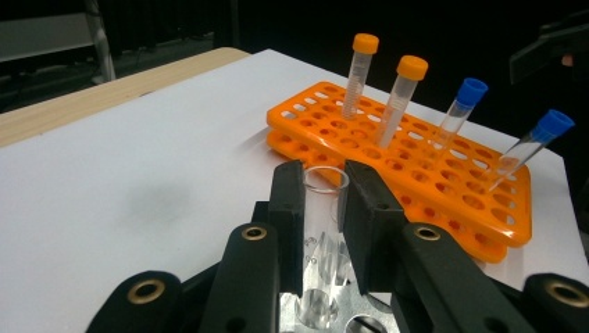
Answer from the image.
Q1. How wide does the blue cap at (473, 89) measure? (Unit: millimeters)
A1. 16 mm

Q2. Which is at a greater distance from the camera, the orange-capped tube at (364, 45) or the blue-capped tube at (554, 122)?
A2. the orange-capped tube

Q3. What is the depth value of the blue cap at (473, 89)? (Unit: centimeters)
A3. 20.9 cm

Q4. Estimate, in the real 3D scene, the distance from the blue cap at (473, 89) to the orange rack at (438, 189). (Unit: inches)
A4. 3.4 in

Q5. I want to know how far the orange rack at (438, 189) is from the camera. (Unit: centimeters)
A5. 25.5 cm

